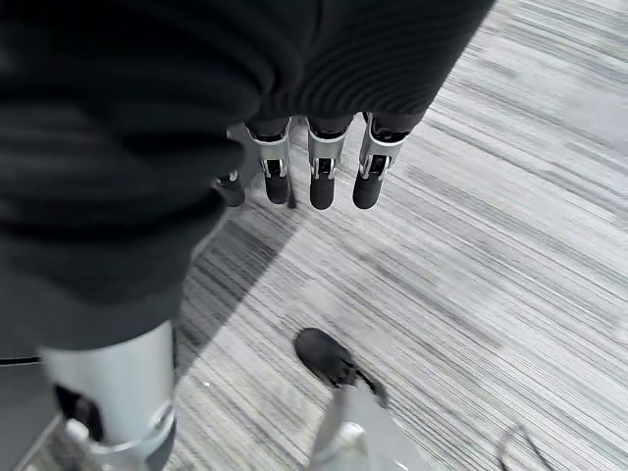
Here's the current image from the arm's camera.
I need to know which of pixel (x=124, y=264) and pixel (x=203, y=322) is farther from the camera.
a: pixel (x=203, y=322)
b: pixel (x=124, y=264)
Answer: a
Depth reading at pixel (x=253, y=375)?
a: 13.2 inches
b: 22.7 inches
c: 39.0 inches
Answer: b
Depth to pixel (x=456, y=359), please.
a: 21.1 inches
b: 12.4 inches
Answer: a
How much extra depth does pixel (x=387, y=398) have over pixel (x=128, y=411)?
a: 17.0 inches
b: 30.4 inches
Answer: a
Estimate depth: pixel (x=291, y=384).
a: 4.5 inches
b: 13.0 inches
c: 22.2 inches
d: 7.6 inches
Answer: c
